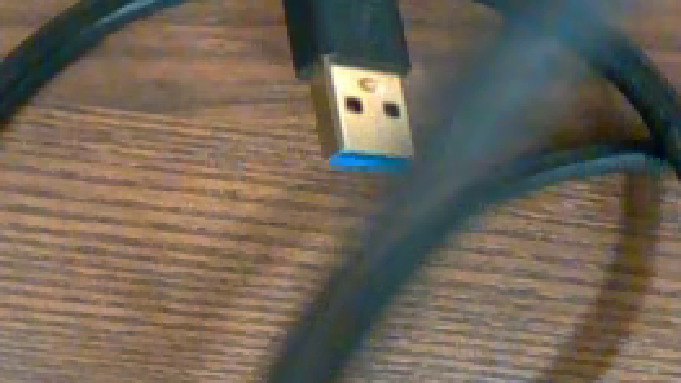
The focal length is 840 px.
Along the camera's viewing axis, the spot at (231, 115) is 12 cm out.
The spot at (208, 371) sits 12 cm from the camera.
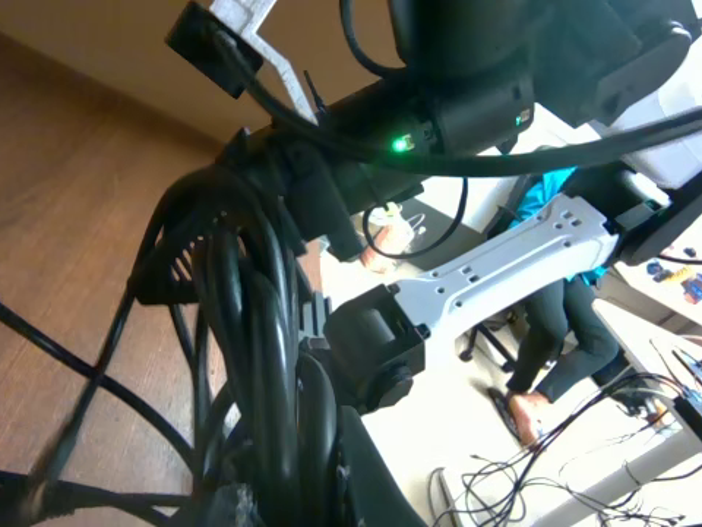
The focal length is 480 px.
Along the camera's viewing axis, the spot at (25, 300) is 41 cm out.
The spot at (356, 66) sits 81 cm from the camera.
